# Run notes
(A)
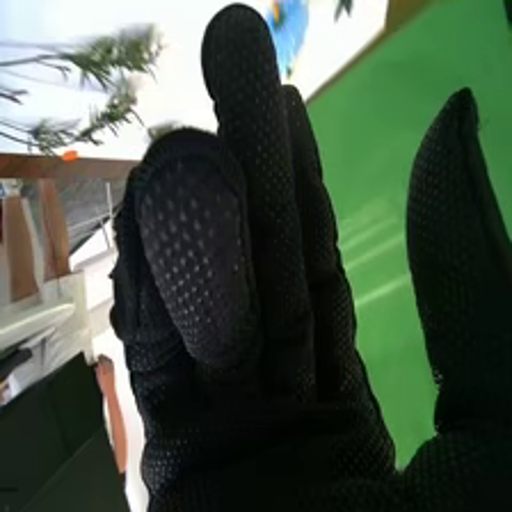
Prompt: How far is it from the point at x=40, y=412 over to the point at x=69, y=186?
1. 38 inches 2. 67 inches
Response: 2

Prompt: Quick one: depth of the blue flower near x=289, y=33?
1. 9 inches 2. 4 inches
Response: 1

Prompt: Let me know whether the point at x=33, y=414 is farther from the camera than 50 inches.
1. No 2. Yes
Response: 1

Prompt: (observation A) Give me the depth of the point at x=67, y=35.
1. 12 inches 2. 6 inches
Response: 2

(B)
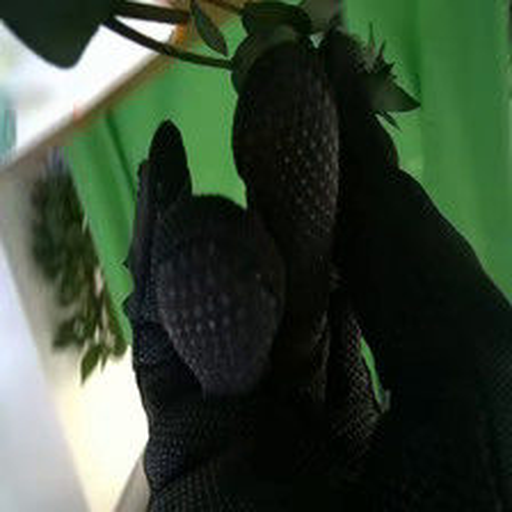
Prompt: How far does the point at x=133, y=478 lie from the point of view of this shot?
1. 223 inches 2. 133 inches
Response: 2

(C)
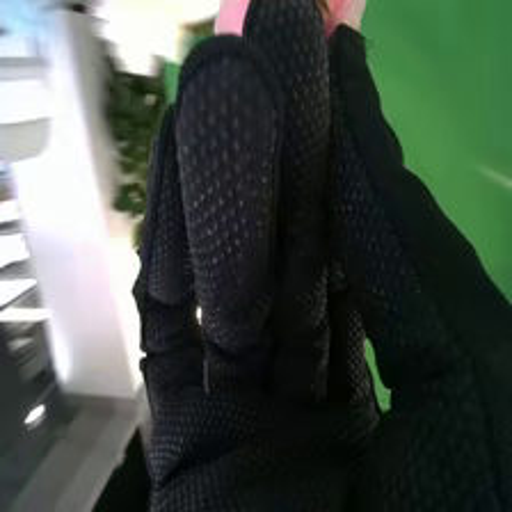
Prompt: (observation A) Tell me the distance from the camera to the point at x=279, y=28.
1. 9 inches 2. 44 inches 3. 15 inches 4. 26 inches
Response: 1

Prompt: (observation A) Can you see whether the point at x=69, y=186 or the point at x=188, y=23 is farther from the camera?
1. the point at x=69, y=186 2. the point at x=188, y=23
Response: 1

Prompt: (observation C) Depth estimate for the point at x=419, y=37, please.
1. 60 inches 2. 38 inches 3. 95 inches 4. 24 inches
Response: 2

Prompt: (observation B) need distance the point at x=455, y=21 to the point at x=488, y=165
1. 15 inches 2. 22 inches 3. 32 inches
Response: 1

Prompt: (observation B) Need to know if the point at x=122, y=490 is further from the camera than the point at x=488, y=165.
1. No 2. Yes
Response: 2

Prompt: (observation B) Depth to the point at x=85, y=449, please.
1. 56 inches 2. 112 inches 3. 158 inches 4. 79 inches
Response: 2

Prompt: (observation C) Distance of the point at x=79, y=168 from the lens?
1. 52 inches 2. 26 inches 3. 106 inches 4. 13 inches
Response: 3

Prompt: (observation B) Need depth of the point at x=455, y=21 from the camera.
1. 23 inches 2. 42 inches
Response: 2

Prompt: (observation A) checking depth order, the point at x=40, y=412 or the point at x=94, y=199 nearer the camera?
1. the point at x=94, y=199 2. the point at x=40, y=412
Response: 2

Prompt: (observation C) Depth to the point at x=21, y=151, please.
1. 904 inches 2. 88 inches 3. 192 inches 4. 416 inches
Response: 2

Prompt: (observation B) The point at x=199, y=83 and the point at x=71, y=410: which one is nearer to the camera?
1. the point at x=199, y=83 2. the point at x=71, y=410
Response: 1

